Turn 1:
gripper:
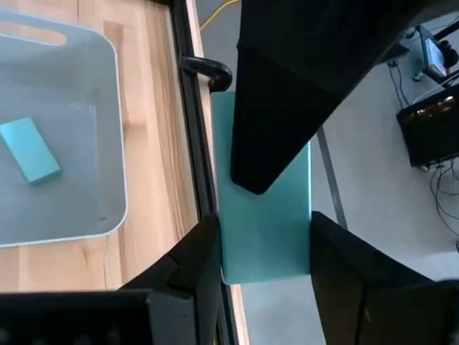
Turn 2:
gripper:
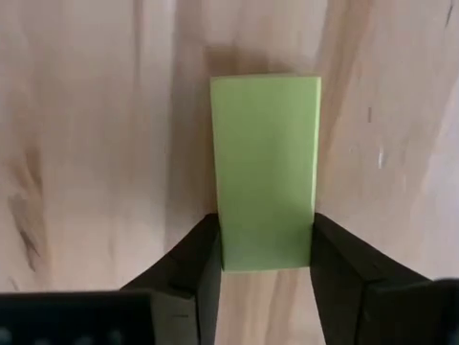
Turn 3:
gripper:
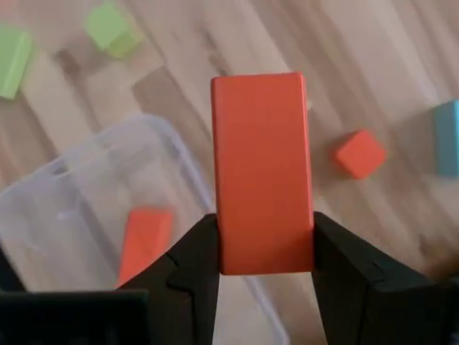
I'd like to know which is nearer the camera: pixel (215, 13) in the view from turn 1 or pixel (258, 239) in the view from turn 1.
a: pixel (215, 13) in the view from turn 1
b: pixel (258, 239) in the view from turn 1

b

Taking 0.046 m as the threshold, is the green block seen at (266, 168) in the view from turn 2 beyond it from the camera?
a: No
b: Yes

b

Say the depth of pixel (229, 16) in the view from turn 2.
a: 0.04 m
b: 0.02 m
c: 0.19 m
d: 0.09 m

d

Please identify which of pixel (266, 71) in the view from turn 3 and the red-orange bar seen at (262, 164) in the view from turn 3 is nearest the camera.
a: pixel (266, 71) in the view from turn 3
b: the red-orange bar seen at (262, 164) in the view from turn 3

b

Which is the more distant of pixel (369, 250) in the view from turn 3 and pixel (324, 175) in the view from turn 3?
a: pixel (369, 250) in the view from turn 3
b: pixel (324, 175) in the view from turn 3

b

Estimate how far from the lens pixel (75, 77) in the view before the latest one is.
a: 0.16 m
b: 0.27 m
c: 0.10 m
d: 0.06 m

c

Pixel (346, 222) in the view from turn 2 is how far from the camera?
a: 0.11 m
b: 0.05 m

a

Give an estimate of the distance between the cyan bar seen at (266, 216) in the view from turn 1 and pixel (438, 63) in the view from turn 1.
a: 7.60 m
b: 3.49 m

b

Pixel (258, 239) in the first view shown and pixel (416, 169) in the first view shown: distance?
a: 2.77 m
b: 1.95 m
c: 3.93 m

a

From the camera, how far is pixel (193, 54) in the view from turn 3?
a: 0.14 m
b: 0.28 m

b

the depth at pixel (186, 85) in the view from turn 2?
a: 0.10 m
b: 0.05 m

a

